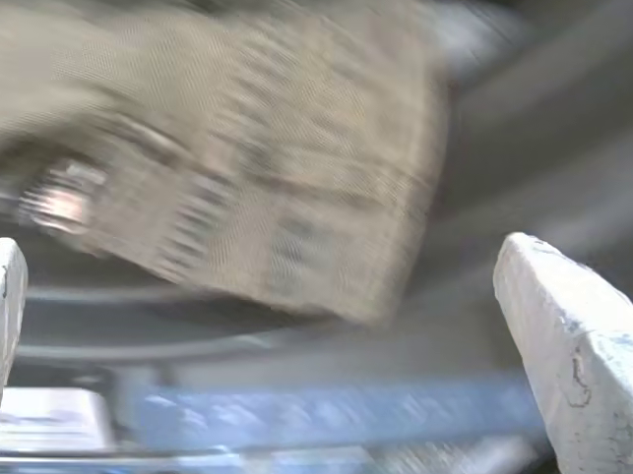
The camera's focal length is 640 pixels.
Judging by eye, point (x=320, y=293) is 21.2 centimetres from the camera.
The camera sees point (x=59, y=35) at a depth of 18.3 centimetres.
From where the picture was taken, point (x=241, y=76) is about 19.0 centimetres away.
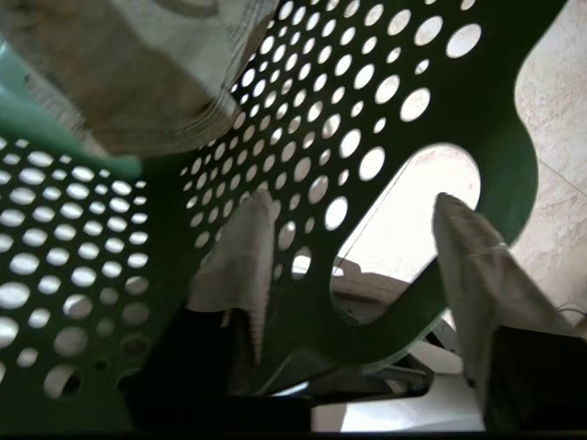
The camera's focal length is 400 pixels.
Judging by eye, point (x=67, y=145) is 42.2 centimetres from the camera.
The camera sees point (x=23, y=161) at a depth of 38.5 centimetres.
From where the picture was taken, point (x=13, y=122) is about 40.2 centimetres away.
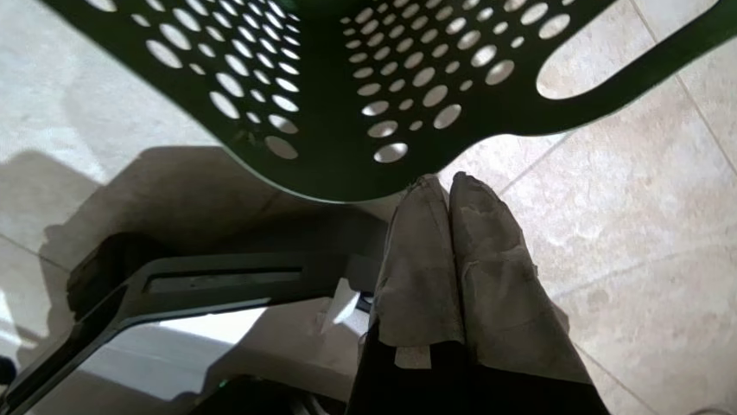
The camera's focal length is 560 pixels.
Judging by eye, point (x=264, y=213) is 67.7 centimetres from the camera.
The camera sees point (x=295, y=410) at a depth of 54.9 centimetres.
From where the picture was taken, point (x=123, y=255) is about 63.6 centimetres away.
